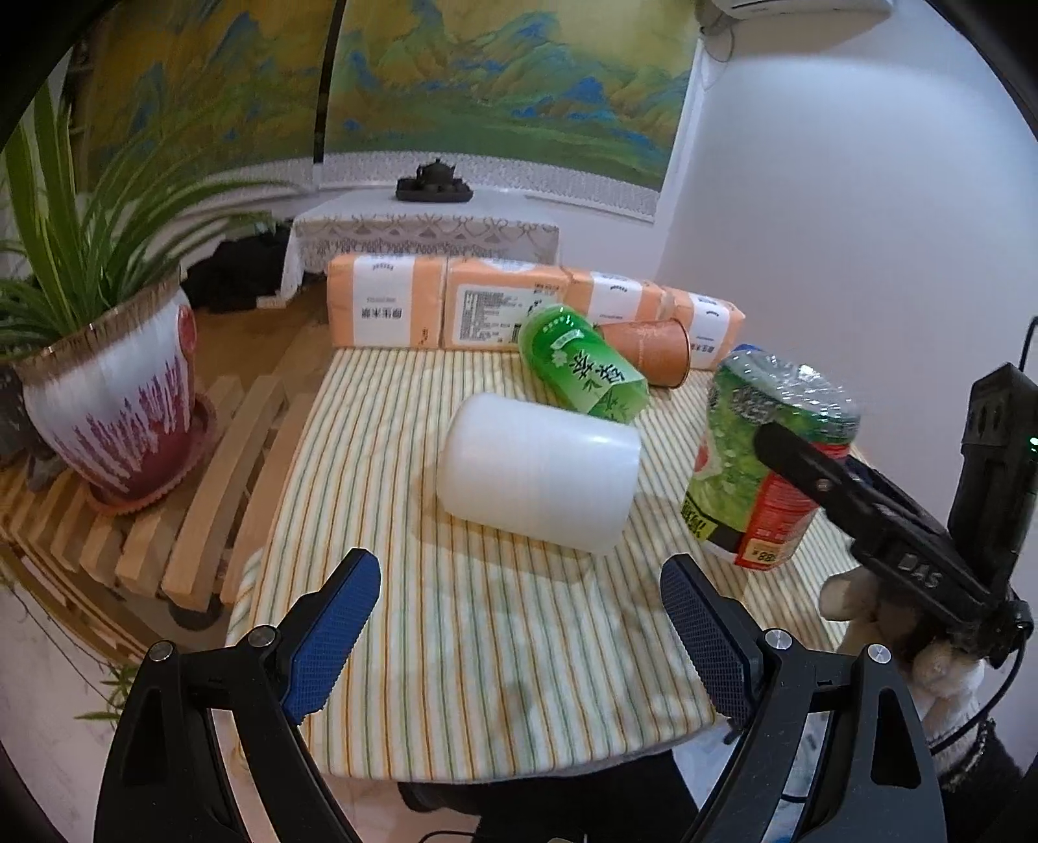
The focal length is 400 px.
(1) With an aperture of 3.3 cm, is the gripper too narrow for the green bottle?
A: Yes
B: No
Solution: A: Yes
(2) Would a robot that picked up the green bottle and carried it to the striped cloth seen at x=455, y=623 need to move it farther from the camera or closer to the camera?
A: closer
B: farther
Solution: A: closer
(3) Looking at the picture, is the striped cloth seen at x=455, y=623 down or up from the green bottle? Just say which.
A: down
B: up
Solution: A: down
